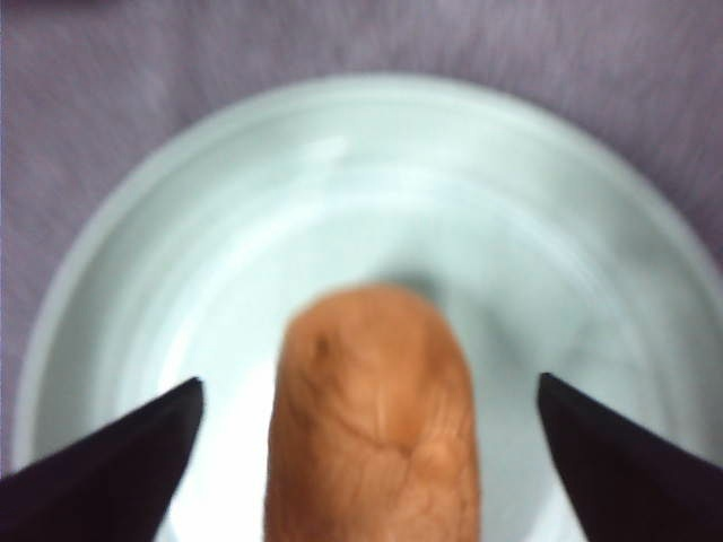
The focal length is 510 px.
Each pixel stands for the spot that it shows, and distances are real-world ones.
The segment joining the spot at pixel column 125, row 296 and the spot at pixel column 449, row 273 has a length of 100 millimetres.
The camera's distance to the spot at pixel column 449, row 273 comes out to 156 millimetres.
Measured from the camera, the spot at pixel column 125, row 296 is 159 millimetres away.
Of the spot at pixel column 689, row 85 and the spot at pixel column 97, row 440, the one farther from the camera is the spot at pixel column 689, row 85.
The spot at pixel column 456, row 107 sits 142 millimetres from the camera.
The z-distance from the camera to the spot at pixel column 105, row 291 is 157 millimetres.
